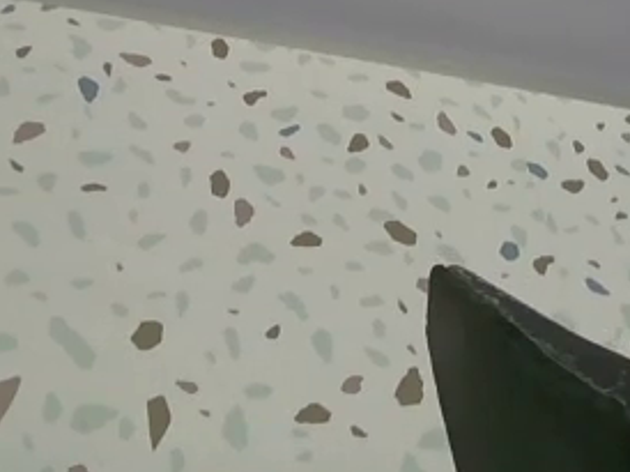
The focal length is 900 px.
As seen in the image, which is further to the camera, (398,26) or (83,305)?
(398,26)

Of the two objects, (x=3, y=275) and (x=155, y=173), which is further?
(x=155, y=173)

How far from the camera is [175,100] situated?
0.555 meters

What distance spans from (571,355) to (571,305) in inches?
18.37

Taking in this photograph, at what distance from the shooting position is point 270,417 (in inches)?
17.69

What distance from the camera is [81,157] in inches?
19.88

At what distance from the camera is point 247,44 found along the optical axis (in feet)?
1.991

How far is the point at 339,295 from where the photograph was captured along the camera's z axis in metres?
0.506

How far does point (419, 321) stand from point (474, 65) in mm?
243

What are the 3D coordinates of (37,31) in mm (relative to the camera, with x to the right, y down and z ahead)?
(-178, -131, 552)

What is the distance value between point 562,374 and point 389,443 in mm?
372

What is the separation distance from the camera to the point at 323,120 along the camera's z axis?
23.03 inches

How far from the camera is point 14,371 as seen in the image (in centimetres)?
41.8

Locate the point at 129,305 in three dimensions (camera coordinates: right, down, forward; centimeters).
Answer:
(-9.5, 3.5, 45.9)

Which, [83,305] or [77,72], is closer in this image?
[83,305]

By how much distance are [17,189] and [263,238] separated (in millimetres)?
140

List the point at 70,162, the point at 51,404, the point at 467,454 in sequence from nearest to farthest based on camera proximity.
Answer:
1. the point at 467,454
2. the point at 51,404
3. the point at 70,162

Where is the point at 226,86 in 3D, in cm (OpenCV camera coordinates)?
(-5.8, -9.7, 57.7)

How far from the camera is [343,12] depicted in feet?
2.103

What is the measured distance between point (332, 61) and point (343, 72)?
0.040 feet

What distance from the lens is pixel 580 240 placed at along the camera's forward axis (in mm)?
593

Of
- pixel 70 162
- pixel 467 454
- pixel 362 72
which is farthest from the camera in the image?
pixel 362 72

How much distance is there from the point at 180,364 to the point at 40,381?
69 millimetres
